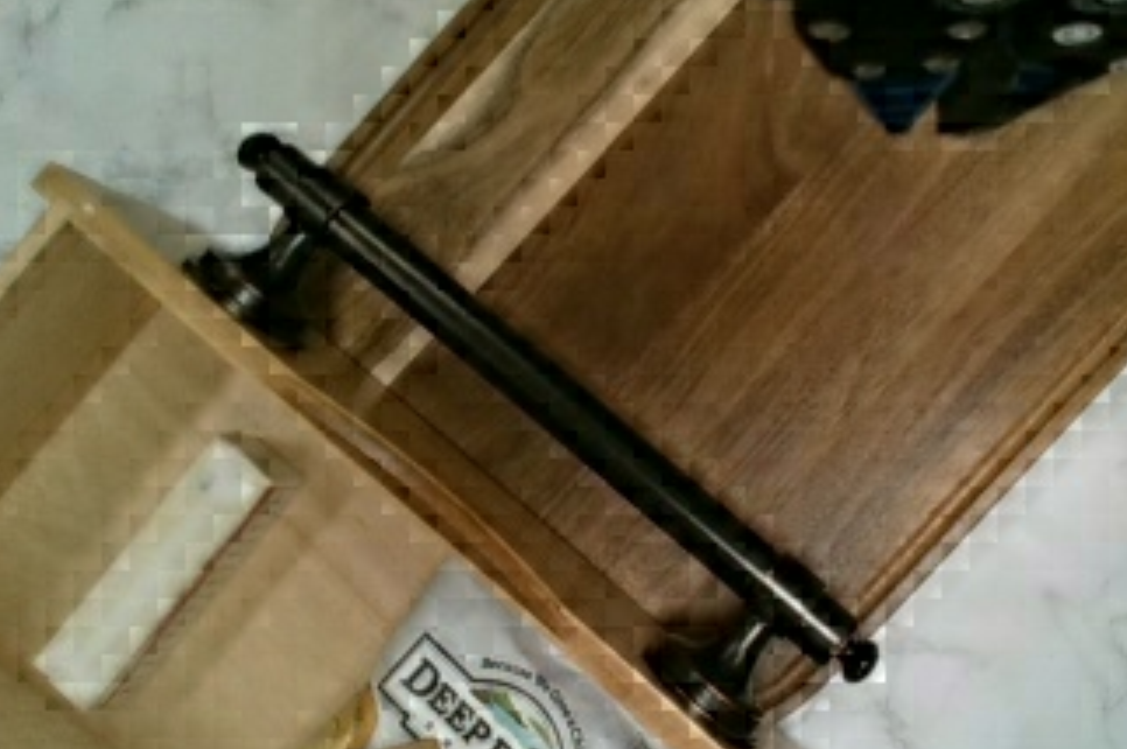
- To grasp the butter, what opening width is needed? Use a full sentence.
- For the butter, the width is 1.2 inches.
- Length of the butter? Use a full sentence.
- Measured along its longest side, the butter is about 4.7 inches.
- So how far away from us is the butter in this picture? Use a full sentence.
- From where the picture was taken, the butter is about 16.8 inches away.
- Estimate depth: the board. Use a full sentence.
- The board is at a depth of 17.8 inches.
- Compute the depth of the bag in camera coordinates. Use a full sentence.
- The bag sits 16.2 inches from the camera.
